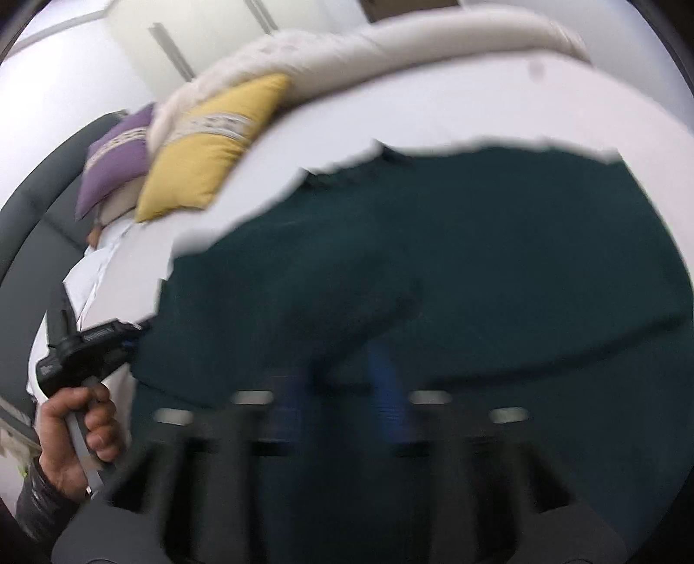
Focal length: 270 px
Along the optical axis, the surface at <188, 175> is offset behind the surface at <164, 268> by 7 cm.
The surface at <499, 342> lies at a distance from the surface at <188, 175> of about 49 cm.
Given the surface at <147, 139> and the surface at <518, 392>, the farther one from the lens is the surface at <147, 139>.
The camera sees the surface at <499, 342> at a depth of 10 cm.
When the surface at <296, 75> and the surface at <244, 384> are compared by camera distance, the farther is the surface at <296, 75>.
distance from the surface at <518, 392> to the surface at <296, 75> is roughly 68 cm
